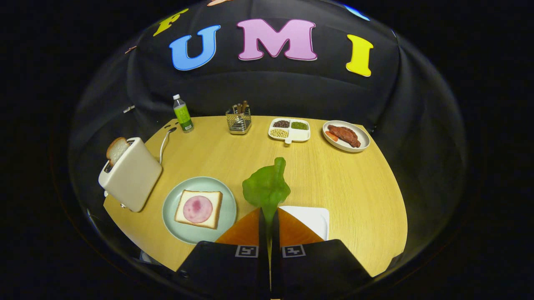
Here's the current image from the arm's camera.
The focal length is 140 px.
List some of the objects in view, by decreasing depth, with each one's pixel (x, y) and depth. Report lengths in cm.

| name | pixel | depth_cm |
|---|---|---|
| metal wire basket | [238, 123] | 51.5 |
| white divided dish | [294, 135] | 49.9 |
| green bottle | [180, 107] | 49.2 |
| cooked meat | [346, 134] | 46.6 |
| white divided dish | [364, 139] | 46.0 |
| bread slice | [215, 197] | 29.7 |
| pink ham slice | [197, 209] | 26.6 |
| white divided dish | [316, 219] | 26.1 |
| light green plate | [191, 234] | 22.1 |

